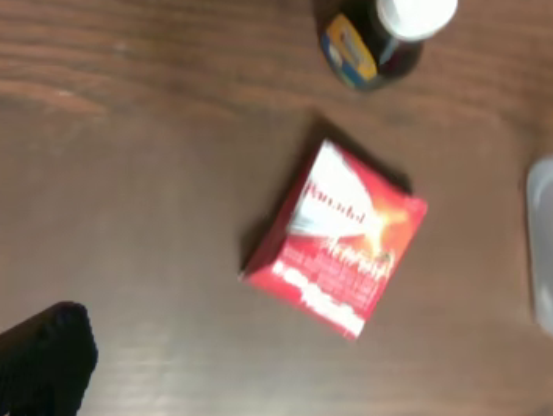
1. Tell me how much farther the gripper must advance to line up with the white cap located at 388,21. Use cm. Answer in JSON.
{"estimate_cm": 14.8}
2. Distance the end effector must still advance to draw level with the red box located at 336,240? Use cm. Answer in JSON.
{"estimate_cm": 14.9}
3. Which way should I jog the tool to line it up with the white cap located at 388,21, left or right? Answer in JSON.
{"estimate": "right"}
